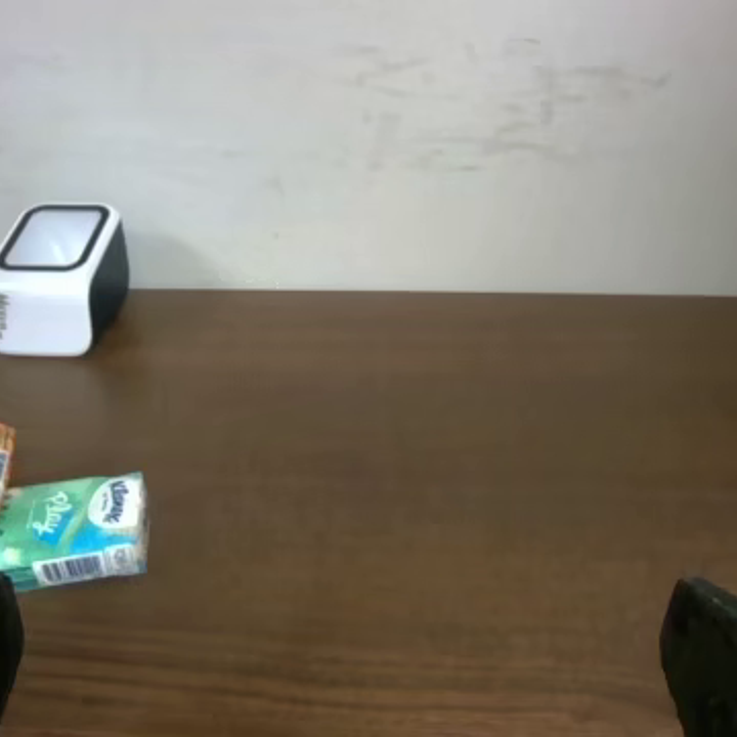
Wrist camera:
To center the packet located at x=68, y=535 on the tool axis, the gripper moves 12.8 centimeters to the left and 13.1 centimeters down.
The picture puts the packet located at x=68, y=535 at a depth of 31.3 centimeters.
